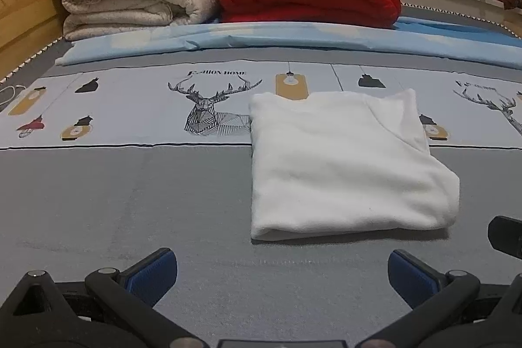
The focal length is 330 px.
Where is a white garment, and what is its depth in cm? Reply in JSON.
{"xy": [340, 162], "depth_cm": 37.0}
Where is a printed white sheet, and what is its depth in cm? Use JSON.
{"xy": [191, 102], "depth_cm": 57.0}
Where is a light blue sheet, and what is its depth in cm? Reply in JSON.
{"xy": [262, 33], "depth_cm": 82.5}
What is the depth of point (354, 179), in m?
0.361
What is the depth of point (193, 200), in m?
0.385
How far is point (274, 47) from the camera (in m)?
0.809
